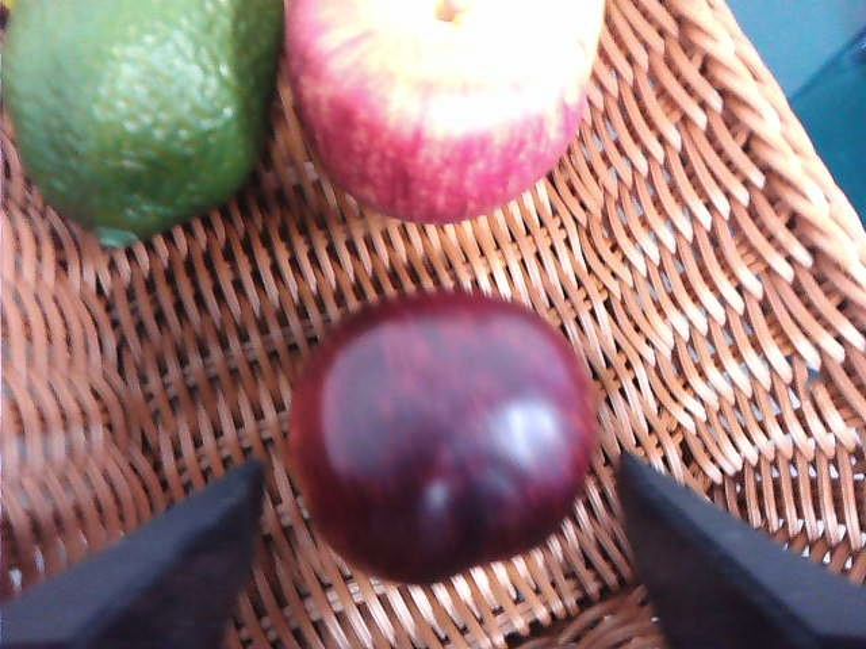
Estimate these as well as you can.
Which is farther from the spot the photo was taken from, the wicker basket or the red-and-yellow apple?
wicker basket
Which is farther from the spot the photo was taken from, the plum or the green fruit?
green fruit
From this photo, how wide is the plum? I need it in cm. Round it.
6
In three-dimensional space, how far apart are the green fruit at (137, 110) and the wicker basket at (704, 271)? I need it in cm. Round it.
14
